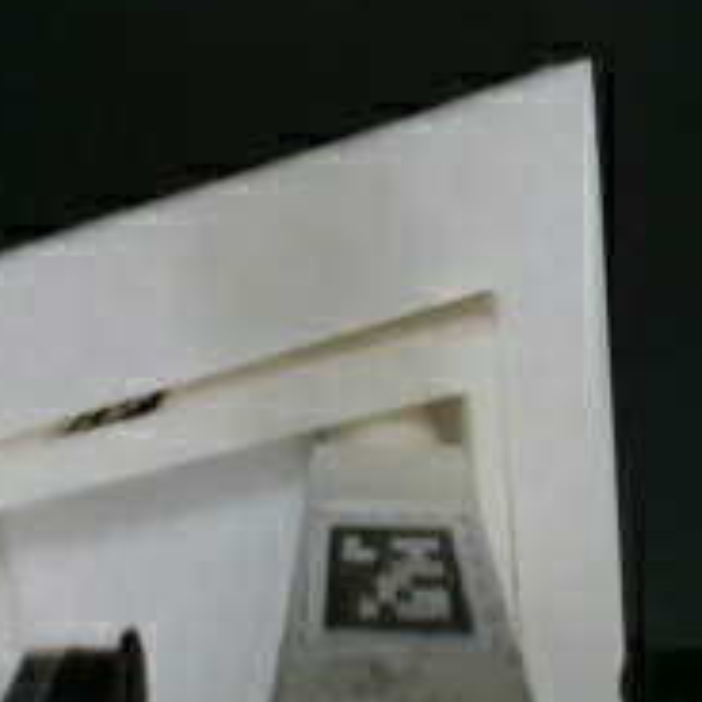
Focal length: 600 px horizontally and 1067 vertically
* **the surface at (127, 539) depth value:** 0.156 meters
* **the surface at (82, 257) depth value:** 0.120 meters
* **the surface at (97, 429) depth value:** 0.126 meters
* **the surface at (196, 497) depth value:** 0.154 meters
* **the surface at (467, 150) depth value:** 0.115 meters
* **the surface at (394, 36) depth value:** 0.139 meters
